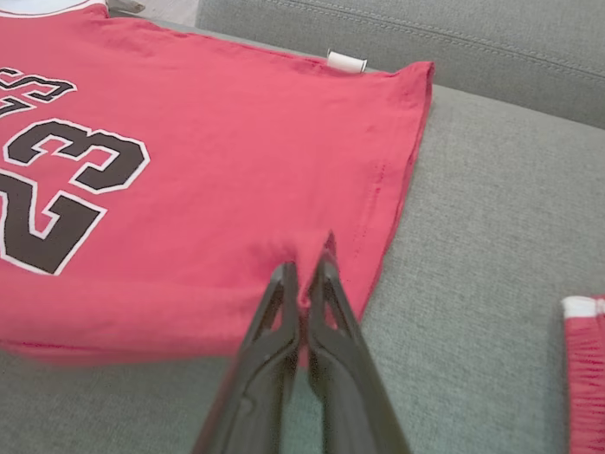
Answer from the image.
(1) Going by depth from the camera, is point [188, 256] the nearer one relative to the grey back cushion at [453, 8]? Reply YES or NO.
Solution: YES
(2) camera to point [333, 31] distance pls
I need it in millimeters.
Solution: 444 millimeters
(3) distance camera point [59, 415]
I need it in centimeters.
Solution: 16.6 centimeters
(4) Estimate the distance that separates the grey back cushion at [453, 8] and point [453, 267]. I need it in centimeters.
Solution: 32.2 centimeters
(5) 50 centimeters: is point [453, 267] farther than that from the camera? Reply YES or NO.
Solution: NO
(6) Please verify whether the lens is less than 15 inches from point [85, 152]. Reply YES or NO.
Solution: YES
